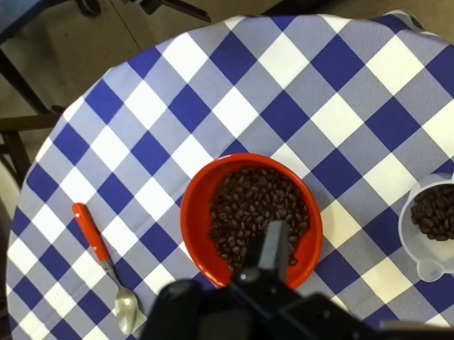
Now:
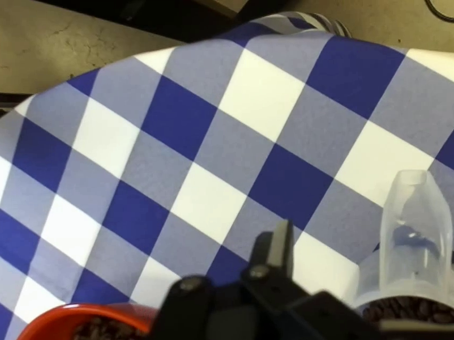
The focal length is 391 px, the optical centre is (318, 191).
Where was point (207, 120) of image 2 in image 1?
[355, 70]
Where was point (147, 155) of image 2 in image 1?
[308, 80]
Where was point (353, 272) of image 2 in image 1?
[413, 185]
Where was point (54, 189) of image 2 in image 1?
[234, 83]
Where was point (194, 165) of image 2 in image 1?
[336, 95]
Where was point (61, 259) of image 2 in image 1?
[221, 129]
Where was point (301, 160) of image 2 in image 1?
[405, 111]
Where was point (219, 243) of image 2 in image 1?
[335, 146]
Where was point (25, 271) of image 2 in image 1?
[191, 130]
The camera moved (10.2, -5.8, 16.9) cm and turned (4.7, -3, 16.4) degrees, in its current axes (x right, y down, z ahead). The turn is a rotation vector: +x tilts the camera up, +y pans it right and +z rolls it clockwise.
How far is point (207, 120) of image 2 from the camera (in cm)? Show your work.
Match in image 1: (355, 70)
Lens distortion: small
Corrected for the turn = (355, 70) rotated by (-4.7, 3, -16.4) degrees = (344, 95)
Shift in x = 344 - 207 = 137 px
Pixels from centre = 344 - 318 = 26 px
Depth = (focal length * move right - pixels from centre * move ahead) / shift = (391 * 10.2 - 26 * 16.9) / 137 = (3988.2 - 439.4) / 137 = 3548.8 / 137 = 25.9 cm
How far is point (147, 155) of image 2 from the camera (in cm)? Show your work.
Match in image 1: (308, 80)
Lens distortion: small
Corrected for the turn = (308, 80) rotated by (-4.7, 3, -16.4) degrees = (302, 118)
Shift in x = 302 - 147 = 155 px
Pixels from centre = 302 - 318 = -16 px
Depth = (focal length * move right - pixels from centre * move ahead) / shift = (391 * 10.2 - (-16) * 16.9) / 155 = (3988.2 - (-270.4)) / 155 = 4258.6 / 155 = 27.5 cm
